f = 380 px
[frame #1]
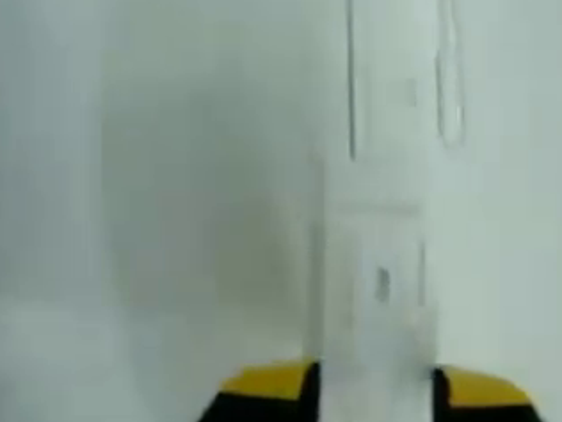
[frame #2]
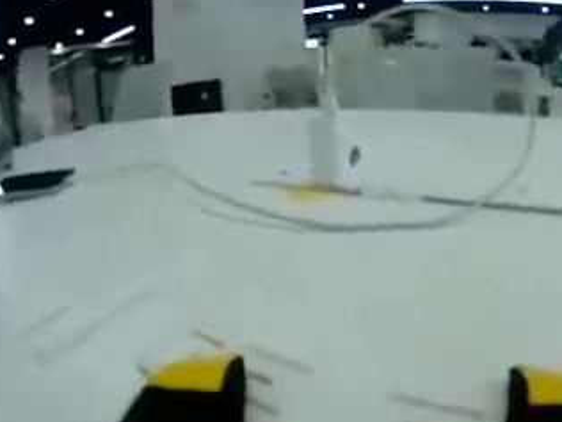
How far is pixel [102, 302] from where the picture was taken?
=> ~7.8 inches
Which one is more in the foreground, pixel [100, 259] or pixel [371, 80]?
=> pixel [100, 259]
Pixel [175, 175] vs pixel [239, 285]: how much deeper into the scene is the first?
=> ~10.2 inches
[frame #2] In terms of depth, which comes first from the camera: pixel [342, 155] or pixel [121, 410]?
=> pixel [121, 410]
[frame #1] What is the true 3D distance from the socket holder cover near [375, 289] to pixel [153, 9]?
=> ~5.5 inches
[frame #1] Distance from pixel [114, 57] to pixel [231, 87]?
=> ~2.3 inches
